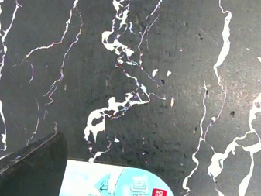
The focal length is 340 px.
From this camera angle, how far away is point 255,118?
26.7 centimetres

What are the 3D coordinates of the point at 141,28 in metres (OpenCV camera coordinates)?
(0.010, -0.059, 0.288)

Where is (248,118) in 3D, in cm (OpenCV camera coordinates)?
(9.8, 1.7, 26.8)

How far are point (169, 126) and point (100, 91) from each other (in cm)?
6.5

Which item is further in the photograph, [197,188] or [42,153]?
[197,188]

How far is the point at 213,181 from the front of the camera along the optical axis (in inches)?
10.56

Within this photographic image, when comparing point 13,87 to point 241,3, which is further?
point 13,87

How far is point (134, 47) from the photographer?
287 mm

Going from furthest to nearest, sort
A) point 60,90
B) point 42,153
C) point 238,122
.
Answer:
point 60,90 → point 238,122 → point 42,153

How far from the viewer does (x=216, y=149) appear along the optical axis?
270 mm

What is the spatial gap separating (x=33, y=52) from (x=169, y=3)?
0.407 feet

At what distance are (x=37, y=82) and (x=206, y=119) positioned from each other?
14.7cm

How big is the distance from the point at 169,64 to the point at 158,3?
5.3 centimetres

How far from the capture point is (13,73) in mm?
301

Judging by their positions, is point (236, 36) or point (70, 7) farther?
point (70, 7)

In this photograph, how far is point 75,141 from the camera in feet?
0.944

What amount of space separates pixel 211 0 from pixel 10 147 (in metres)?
0.212

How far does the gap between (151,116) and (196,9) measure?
0.098 metres

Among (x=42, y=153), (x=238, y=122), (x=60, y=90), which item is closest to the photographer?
(x=42, y=153)

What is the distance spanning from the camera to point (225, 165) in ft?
0.879

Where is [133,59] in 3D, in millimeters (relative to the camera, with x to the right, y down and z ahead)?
(3, -32, 286)

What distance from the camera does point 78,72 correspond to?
11.51 inches

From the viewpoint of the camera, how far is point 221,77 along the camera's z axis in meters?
0.274
